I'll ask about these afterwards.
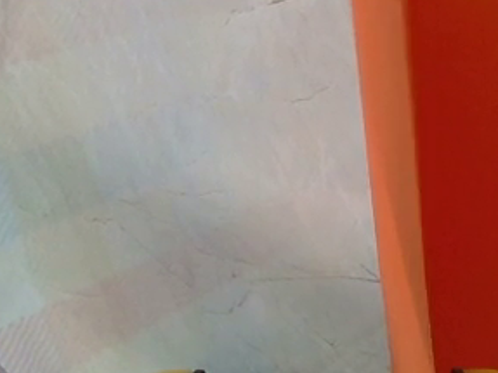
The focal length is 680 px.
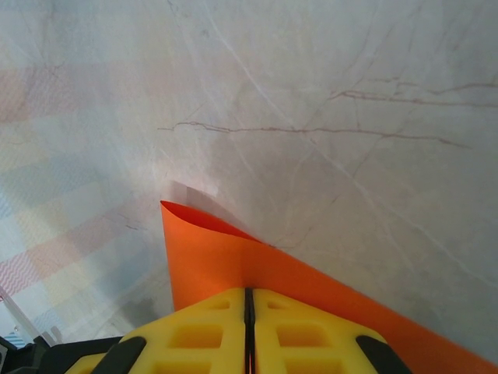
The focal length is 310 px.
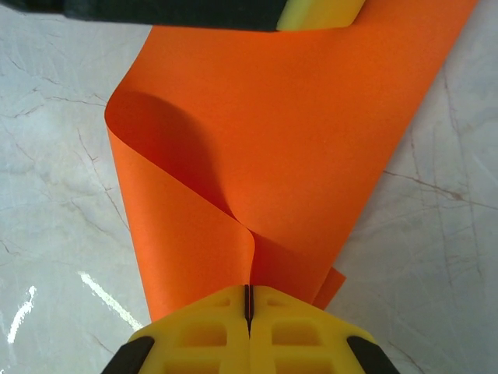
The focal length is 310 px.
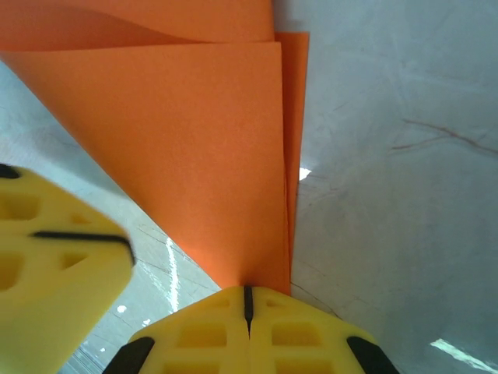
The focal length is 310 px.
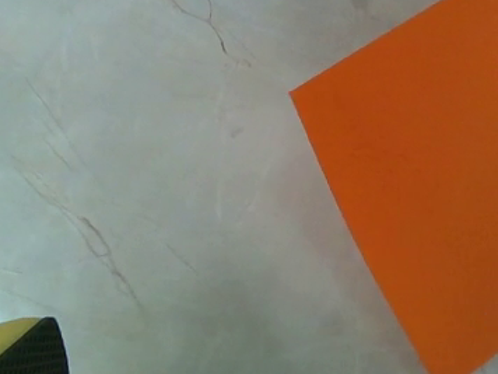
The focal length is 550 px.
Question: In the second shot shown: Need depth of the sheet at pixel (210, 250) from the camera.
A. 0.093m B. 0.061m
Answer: A

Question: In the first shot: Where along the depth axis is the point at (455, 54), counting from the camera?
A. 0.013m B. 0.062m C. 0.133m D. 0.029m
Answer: C

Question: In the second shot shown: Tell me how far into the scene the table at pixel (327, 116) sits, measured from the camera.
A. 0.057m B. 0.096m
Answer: A

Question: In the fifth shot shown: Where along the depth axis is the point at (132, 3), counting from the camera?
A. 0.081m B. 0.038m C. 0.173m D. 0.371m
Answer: C

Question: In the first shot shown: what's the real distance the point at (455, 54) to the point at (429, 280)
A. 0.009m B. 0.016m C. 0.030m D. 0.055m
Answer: D

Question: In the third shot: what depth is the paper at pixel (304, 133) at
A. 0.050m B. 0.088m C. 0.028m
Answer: B

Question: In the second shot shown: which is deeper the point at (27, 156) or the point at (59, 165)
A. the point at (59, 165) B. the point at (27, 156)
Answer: B

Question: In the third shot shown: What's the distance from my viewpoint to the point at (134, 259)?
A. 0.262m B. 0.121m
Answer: B

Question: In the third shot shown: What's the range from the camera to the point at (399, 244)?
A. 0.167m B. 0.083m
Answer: B

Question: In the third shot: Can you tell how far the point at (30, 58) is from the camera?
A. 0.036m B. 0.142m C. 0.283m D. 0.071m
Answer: B

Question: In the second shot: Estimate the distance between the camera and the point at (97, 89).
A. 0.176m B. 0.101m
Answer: B

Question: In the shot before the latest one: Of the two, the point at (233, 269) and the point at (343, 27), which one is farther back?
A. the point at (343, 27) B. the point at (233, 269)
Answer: B

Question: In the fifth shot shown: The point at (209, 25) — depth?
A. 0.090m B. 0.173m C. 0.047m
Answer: B

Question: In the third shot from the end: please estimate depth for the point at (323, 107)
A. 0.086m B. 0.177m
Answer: A

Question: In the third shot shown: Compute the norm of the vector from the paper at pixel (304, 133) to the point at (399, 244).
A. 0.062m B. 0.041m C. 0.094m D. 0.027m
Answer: B

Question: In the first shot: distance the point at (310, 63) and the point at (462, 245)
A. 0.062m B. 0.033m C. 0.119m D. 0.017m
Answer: A

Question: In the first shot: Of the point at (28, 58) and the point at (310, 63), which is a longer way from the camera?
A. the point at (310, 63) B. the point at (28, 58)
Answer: B

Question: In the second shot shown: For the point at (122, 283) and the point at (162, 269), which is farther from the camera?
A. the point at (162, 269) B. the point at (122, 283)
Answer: B

